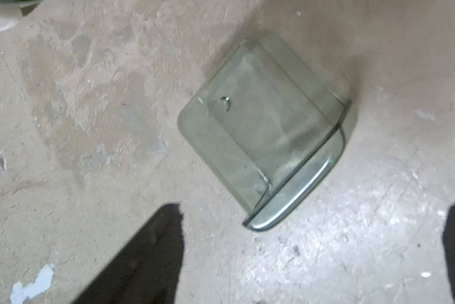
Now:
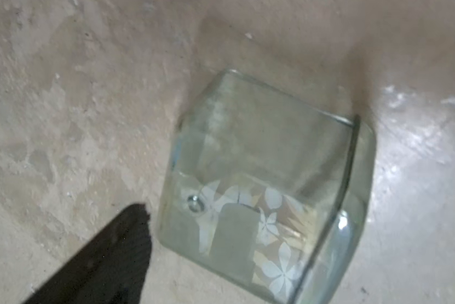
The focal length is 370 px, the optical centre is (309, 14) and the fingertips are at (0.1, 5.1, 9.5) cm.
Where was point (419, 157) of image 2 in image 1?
[382, 147]
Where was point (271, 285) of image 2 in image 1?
[245, 190]
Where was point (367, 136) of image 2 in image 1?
[351, 118]
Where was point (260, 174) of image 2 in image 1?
[262, 117]
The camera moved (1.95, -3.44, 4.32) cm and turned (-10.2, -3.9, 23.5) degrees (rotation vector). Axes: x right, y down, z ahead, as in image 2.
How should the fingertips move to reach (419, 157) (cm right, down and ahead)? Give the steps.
Match in image 1: (382, 147)
Lens distortion: small
With the camera's turn undone = (382, 147) rotated by (10.2, 3.9, -23.5) degrees = (438, 36)
Parallax in y = 36 − 157 = -121 px
Pixels from centre = 36 − 14 = 22 px
Depth = (focal length × move down − pixels from centre × move ahead) / parallax = (370 × (-3.44) − 22 × 4.32) / (-121) = (-1272.8 − 95.04) / (-121) = -1367.84 / (-121) = 11.3 cm
Right of the camera ≈ 3.3 cm
Down from the camera ≈ 4.0 cm
Offset = (right, down, depth) − fingertips = (3.3, 4.0, 11.3) − (0.1, 5.1, 9.5) = (3.2, -1.1, 1.8) cm
Between the fingers? no
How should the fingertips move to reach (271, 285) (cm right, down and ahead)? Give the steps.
Match in image 1: (245, 190)
Lens distortion: small
With the camera's turn undone = (245, 190) rotated by (10.2, 3.9, -23.5) degrees = (331, 121)
Parallax in y = 121 − 285 = -164 px
Pixels from centre = 121 − 14 = 107 px
Depth = (focal length × move down − pixels from centre × move ahead) / parallax = (370 × (-3.44) − 107 × 4.32) / (-164) = (-1272.8 − 462.24) / (-164) = -1735.04 / (-164) = 10.6 cm
Right of the camera ≈ -1.1 cm
Down from the camera ≈ 7.3 cm
Offset = (right, down, depth) − fingertips = (-1.1, 7.3, 10.6) − (0.1, 5.1, 9.5) = (-1.2, 2.2, 1.1) cm
Between the fingers? no
